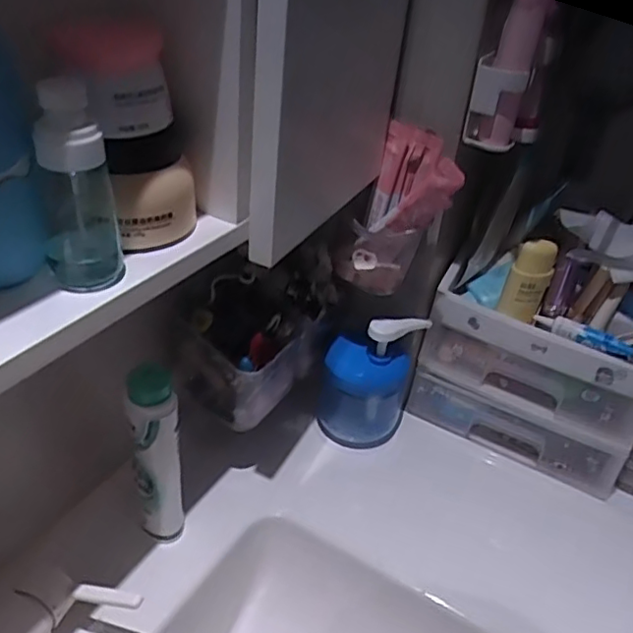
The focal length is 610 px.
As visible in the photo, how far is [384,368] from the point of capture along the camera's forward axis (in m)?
0.62

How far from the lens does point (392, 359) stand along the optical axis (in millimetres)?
628

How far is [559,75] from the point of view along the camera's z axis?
479mm

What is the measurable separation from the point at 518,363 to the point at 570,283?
9.5 cm

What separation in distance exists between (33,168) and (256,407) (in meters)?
0.32

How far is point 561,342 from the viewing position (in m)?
0.59

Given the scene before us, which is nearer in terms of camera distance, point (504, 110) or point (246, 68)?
point (246, 68)

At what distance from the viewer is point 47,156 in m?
0.30

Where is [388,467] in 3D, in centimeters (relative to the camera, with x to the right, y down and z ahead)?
(7.8, 16.4, 66.9)

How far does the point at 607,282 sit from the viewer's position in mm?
589

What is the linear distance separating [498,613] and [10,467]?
440mm

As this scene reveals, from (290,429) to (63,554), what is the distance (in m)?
0.25

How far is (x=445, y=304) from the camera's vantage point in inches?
25.07

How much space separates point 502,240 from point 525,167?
0.13 meters

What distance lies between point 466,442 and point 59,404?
1.386 ft

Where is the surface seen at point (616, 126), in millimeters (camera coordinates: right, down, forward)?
(301, -191, 609)

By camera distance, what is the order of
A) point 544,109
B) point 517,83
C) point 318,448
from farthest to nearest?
1. point 318,448
2. point 544,109
3. point 517,83

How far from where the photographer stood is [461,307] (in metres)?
0.63

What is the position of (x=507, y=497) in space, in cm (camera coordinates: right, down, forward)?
(20.4, 19.3, 65.5)

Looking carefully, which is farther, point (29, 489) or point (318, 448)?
point (318, 448)

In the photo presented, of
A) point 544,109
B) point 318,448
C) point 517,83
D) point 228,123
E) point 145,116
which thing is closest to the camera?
point 145,116

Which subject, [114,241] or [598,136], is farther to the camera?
[598,136]

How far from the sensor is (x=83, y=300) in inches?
13.30
